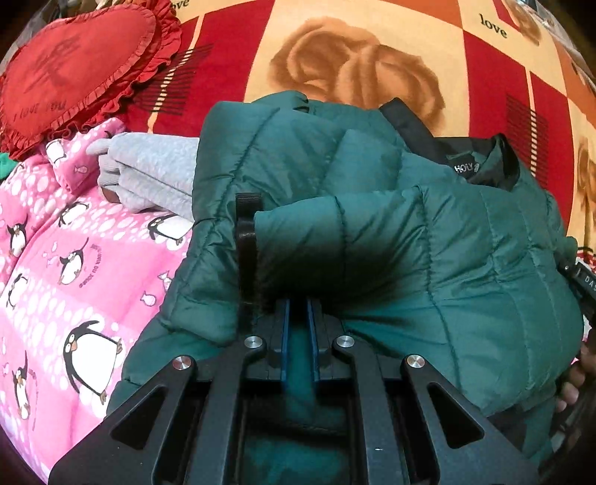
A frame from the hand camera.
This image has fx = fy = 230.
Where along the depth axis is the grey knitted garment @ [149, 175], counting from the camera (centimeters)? Estimated at 17.8 centimeters.
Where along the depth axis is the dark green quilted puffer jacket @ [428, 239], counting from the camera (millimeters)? Depth: 110 millimeters.
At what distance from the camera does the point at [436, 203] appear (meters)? Roughly 0.112 meters from the viewpoint.
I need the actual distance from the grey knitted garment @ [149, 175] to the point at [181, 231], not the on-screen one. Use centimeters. Around 6.5 centimeters, point to point.
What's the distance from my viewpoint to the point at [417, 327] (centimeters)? The point at [417, 327] sits about 10.1 centimeters away.
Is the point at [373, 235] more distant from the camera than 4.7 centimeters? Yes.
